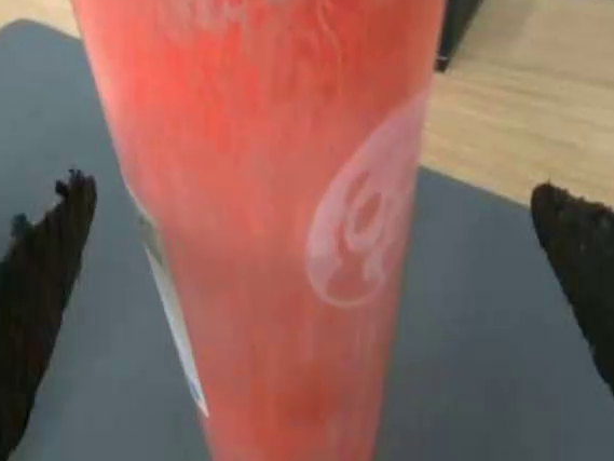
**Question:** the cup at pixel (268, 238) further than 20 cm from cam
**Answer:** No.

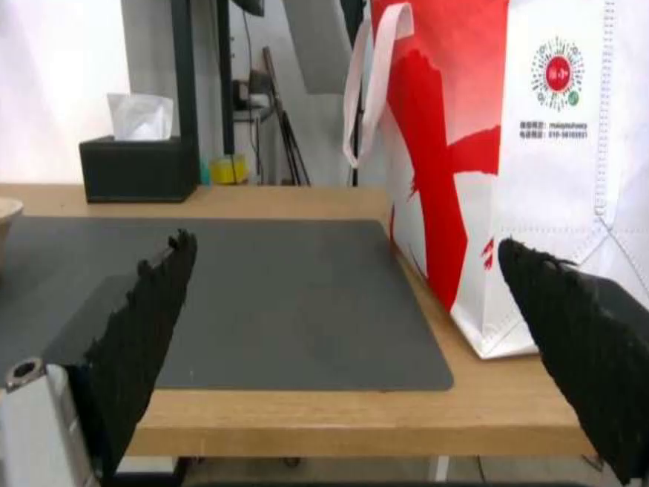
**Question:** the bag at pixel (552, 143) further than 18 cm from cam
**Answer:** Yes.

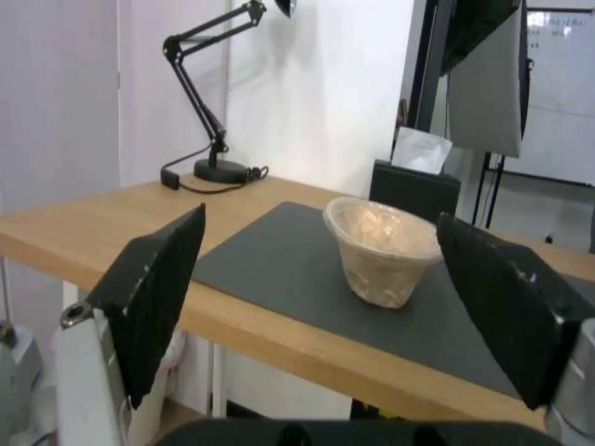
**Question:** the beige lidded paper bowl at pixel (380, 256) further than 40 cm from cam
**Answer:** No.

